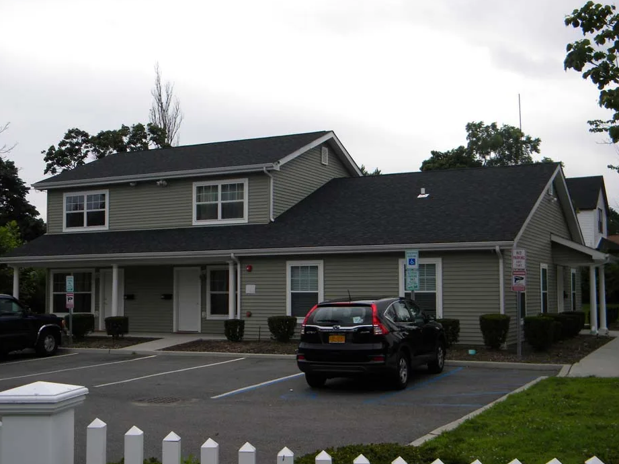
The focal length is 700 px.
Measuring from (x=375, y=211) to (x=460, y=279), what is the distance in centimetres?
438

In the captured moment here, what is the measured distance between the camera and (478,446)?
23.9 ft

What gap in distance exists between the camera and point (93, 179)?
26536 mm

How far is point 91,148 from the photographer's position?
51.9 m

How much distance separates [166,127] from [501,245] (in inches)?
1493

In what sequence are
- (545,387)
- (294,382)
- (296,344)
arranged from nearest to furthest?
1. (545,387)
2. (294,382)
3. (296,344)

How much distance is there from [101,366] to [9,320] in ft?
10.8

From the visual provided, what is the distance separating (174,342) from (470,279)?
9.11 metres

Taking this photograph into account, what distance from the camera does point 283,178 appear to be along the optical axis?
24418 mm

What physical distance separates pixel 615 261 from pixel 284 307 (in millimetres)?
27518

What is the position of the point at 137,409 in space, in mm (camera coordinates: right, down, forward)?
(-2717, 2802, 11106)

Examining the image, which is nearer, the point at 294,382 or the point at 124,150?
the point at 294,382

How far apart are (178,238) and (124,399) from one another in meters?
12.2

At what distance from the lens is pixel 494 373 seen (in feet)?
48.5

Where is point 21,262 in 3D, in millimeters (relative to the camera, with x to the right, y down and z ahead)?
(-10370, 1087, 25290)

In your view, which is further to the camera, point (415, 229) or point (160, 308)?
point (160, 308)

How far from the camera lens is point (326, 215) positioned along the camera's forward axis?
2314cm

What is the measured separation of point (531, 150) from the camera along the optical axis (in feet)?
186

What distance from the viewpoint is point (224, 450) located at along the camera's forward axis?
8036mm

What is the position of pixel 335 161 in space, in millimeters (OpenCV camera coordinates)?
(1030, -2845, 28283)

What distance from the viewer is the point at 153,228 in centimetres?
2557

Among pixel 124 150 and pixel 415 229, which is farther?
pixel 124 150

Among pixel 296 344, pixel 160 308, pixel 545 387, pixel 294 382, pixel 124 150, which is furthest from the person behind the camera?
pixel 124 150
